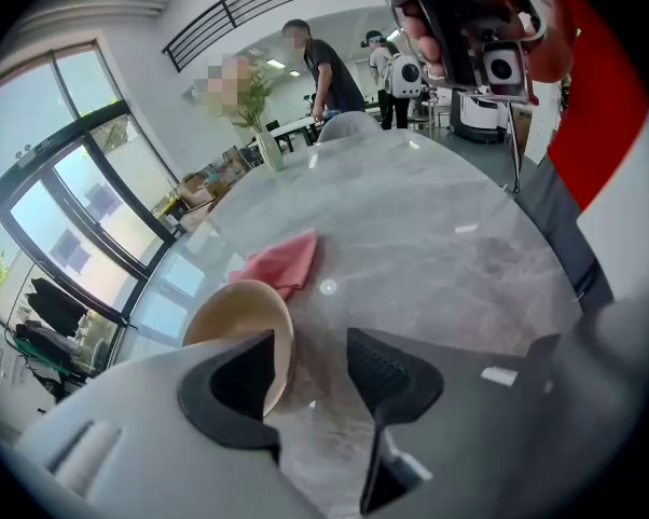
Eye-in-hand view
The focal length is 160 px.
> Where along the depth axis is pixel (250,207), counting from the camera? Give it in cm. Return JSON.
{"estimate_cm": 40}
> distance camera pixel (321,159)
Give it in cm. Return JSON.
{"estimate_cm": 44}
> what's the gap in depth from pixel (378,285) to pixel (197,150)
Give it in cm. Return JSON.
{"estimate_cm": 227}
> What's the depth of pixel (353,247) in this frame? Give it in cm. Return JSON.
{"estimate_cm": 21}
